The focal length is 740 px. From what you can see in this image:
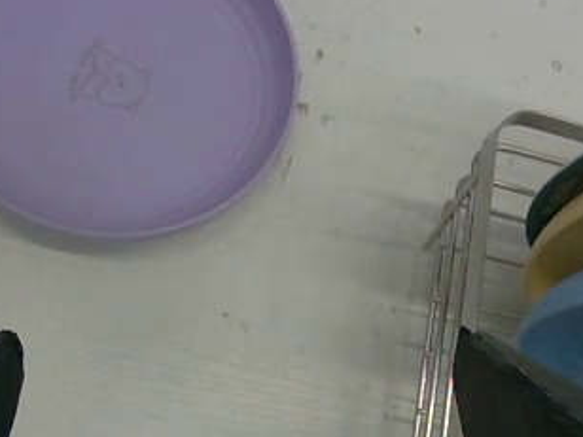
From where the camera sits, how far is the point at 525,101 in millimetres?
477

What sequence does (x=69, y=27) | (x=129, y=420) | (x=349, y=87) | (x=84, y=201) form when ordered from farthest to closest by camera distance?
(x=349, y=87)
(x=69, y=27)
(x=84, y=201)
(x=129, y=420)

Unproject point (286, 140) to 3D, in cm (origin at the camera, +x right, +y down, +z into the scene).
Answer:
(-0.3, -4.4, 42.8)

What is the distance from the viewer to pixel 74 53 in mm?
409

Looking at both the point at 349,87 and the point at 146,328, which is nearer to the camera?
the point at 146,328

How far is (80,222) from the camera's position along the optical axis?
14.92 inches

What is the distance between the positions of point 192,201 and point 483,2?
0.243 m

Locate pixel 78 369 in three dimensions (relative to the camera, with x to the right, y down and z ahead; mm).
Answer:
(-106, 76, 360)

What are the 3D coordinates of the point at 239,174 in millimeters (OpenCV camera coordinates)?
(-29, -23, 403)

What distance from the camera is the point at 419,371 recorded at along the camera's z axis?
1.322 ft

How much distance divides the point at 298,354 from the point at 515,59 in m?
0.244

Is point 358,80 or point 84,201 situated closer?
point 84,201

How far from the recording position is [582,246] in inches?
12.42

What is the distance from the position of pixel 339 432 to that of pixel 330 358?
3.9 cm

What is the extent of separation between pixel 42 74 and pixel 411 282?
0.234 meters

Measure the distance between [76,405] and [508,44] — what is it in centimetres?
34.7

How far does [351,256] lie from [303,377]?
0.074 meters

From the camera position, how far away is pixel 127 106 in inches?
16.04

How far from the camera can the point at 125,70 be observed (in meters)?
0.413

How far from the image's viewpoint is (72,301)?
1.213 ft

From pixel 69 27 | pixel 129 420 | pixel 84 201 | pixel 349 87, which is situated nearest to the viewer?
pixel 129 420

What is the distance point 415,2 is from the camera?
0.481 meters
